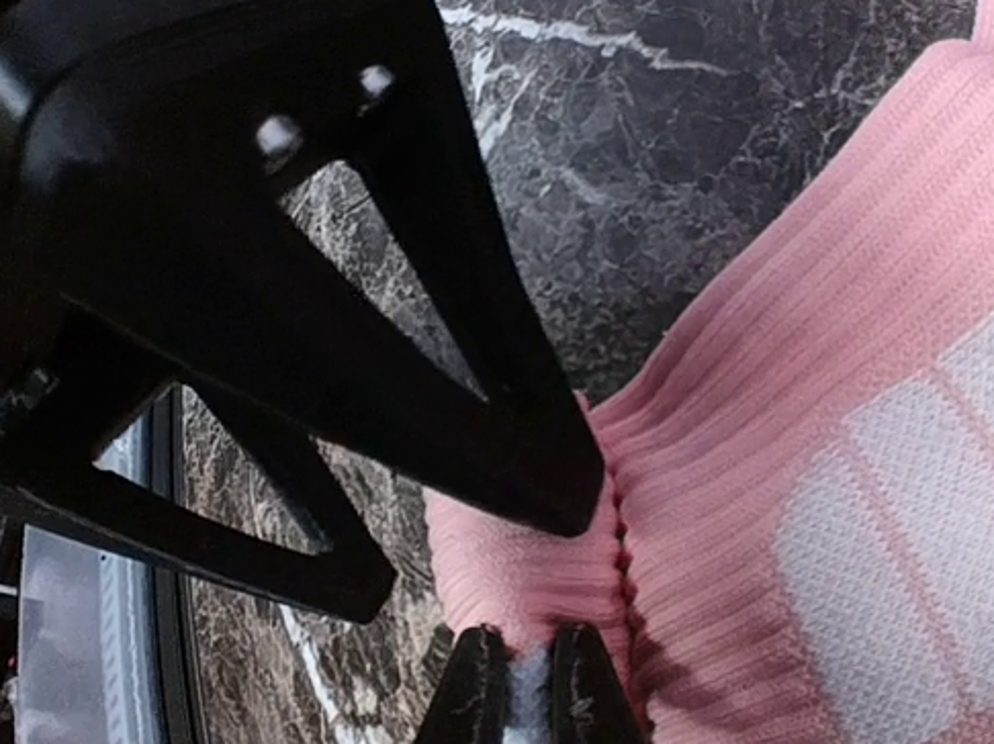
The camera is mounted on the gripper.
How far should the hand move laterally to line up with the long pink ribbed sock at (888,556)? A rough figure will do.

right by 4 centimeters

